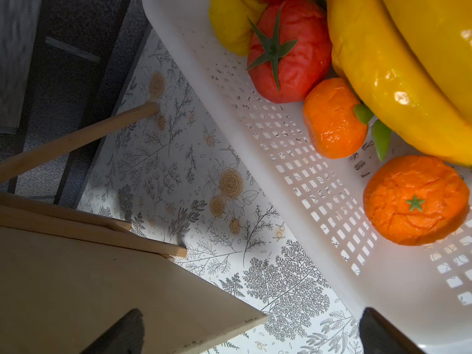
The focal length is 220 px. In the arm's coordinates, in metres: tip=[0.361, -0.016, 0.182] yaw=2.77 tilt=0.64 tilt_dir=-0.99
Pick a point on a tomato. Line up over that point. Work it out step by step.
Tomato: pixel (289, 60)
Spot straight below the gripper: (332, 230)
Offset right in the image: about -0.024 m
Offset up in the image: about 0.141 m
Image right, in the arm's axes = (cos(yaw), sin(yaw)) = (cos(2.77), sin(2.77)) = (-0.932, 0.363)
Image up, in the arm's axes = (-sin(yaw), cos(yaw)) = (-0.363, -0.932)
Move = offset right * image right + offset up * image up = -0.024 * (-0.932, 0.363) + 0.141 * (-0.363, -0.932) = (-0.029, -0.140) m
Target = tip + move = (0.361, -0.016) + (-0.029, -0.140) = (0.332, -0.156) m
Length of the move = sqrt((-0.029)^2 + (-0.140)^2) = 0.143 m
Lined up before the move (within 0.02 m)? 0.143 >= 0.02, so no
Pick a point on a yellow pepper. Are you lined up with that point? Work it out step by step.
Yellow pepper: pixel (232, 13)
Spot straight below the gripper: (332, 230)
Offset right in the image: about -0.072 m
Offset up in the image: about 0.184 m
Image right, in the arm's axes = (cos(yaw), sin(yaw)) = (cos(2.77), sin(2.77)) = (-0.932, 0.363)
Image up, in the arm's axes = (-sin(yaw), cos(yaw)) = (-0.363, -0.932)
Move = offset right * image right + offset up * image up = -0.072 * (-0.932, 0.363) + 0.184 * (-0.363, -0.932) = (0.000, -0.198) m
Target = tip + move = (0.361, -0.016) + (0.000, -0.198) = (0.361, -0.214) m
Length of the move = sqrt(0.000^2 + (-0.198)^2) = 0.198 m
Lined up (within 0.02 m)? 0.198 >= 0.02, so no
